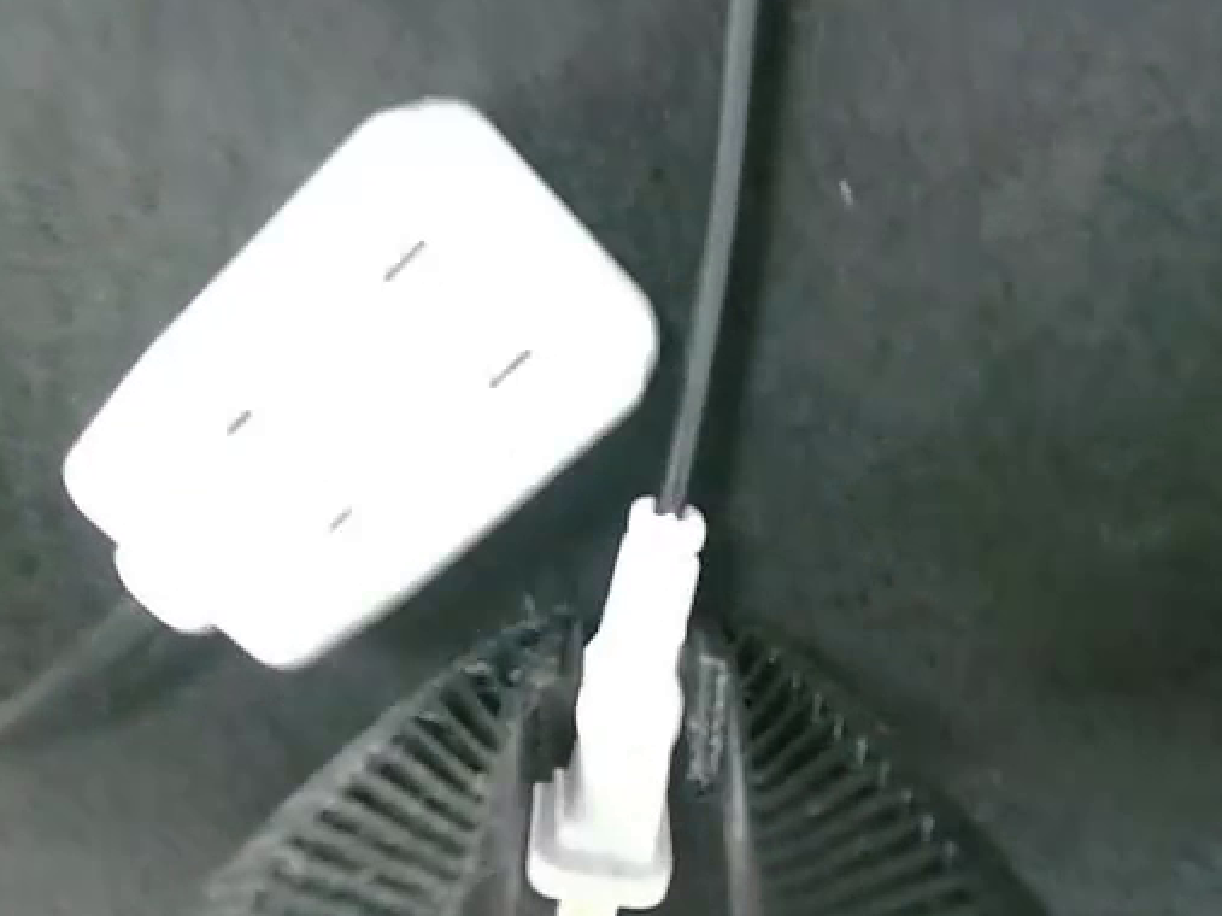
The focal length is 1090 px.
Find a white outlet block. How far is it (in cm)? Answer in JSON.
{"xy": [423, 338], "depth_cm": 9.5}
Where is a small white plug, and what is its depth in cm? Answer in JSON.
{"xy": [598, 852], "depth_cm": 11.6}
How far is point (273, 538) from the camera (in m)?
0.103
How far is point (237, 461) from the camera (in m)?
0.100
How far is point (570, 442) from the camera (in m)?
0.098
